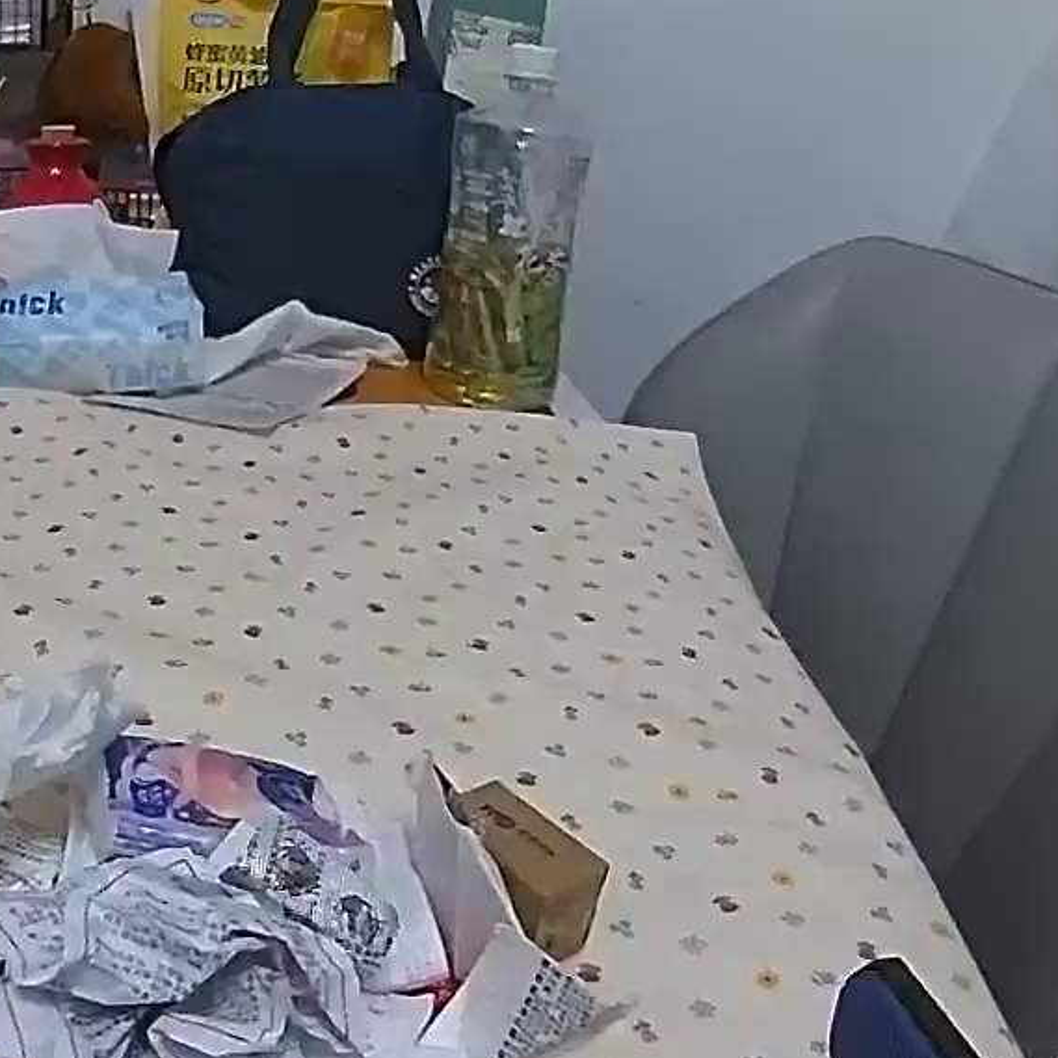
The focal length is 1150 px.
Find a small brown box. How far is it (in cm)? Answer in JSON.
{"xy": [547, 871], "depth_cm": 29.0}
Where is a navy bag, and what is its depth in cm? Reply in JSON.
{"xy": [298, 190], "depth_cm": 70.4}
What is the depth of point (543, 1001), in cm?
21.7
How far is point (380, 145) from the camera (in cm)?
69.4
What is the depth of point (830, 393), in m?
0.701
